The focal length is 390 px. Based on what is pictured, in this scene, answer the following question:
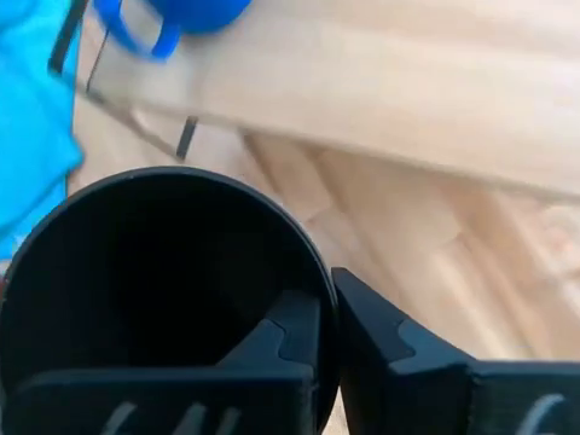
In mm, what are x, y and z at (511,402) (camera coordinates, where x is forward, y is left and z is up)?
(36, -20, -17)

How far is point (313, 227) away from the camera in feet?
1.26

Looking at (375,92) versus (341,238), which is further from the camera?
(341,238)

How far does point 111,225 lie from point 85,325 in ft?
0.10

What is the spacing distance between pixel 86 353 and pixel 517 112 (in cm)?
24.0

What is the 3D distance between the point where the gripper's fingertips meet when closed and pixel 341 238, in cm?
27.1

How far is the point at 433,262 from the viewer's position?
1.165 feet

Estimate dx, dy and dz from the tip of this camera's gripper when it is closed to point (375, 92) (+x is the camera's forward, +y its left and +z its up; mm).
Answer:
(134, -42, 96)

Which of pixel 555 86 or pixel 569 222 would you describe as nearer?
pixel 555 86

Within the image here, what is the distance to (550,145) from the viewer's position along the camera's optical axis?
0.710 feet

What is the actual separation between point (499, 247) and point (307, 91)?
0.737 feet

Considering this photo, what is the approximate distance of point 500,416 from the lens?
0.118 feet

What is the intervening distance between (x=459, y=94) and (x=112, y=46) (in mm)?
246

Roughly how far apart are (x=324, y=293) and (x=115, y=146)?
1.415ft

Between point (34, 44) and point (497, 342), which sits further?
point (34, 44)

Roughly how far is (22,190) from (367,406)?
0.51 metres

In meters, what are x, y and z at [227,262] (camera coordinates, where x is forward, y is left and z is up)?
(0.129, 0.020, -0.015)

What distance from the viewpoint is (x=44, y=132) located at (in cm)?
46.7

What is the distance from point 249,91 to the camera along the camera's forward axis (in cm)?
26.0

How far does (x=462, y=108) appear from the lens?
0.23 metres

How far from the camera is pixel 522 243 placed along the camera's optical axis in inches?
13.49

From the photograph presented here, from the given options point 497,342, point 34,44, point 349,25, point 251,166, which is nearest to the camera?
point 349,25

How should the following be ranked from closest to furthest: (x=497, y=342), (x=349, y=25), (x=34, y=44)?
1. (x=349, y=25)
2. (x=497, y=342)
3. (x=34, y=44)

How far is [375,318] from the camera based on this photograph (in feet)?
0.24

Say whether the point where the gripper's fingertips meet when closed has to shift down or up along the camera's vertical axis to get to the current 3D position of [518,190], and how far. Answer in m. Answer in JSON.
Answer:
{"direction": "up", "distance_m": 0.034}

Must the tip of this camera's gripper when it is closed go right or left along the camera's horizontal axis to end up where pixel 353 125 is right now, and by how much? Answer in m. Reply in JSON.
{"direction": "right", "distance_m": 0.029}

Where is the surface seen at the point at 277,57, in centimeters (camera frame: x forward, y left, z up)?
(26.1, 0.9, 10.6)
